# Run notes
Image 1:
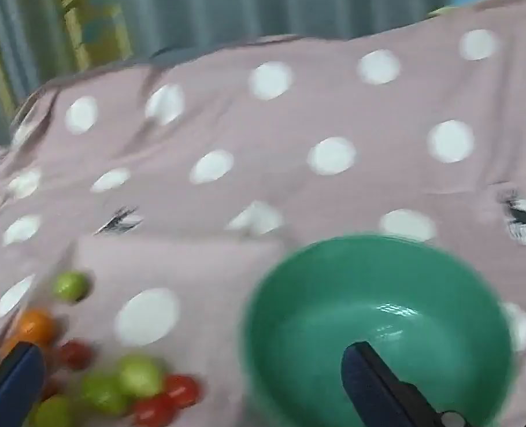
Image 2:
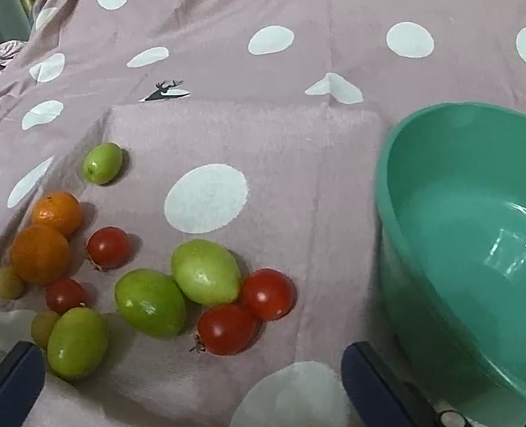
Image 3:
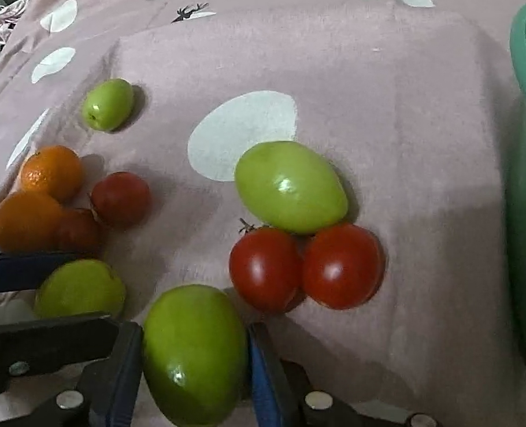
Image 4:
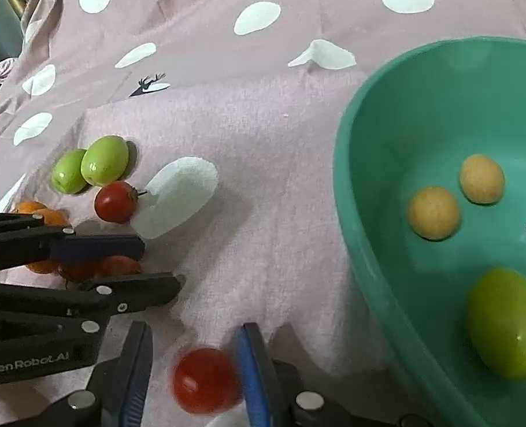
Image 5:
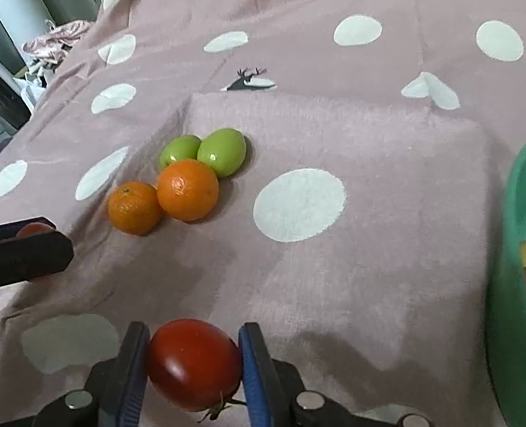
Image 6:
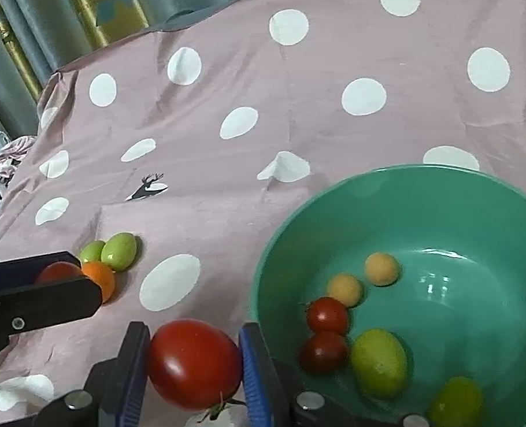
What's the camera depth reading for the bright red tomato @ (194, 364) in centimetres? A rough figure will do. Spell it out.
ten centimetres
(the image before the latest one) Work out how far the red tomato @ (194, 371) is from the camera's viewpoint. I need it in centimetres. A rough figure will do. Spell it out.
ten centimetres
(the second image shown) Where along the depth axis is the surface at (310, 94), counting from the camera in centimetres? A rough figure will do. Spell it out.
thirty-four centimetres
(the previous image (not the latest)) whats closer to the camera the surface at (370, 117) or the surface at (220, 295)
the surface at (220, 295)
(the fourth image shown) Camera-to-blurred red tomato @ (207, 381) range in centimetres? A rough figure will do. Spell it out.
twelve centimetres
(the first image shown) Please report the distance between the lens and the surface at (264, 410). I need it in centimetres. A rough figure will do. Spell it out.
eighteen centimetres
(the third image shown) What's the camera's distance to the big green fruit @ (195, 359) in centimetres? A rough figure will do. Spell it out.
nine centimetres
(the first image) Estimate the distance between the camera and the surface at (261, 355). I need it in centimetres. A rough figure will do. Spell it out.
twenty-five centimetres
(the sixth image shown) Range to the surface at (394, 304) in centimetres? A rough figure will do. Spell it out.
twenty-five centimetres
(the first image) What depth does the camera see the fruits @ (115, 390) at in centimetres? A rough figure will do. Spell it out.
twenty-four centimetres
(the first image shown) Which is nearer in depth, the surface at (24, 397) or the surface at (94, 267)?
the surface at (24, 397)
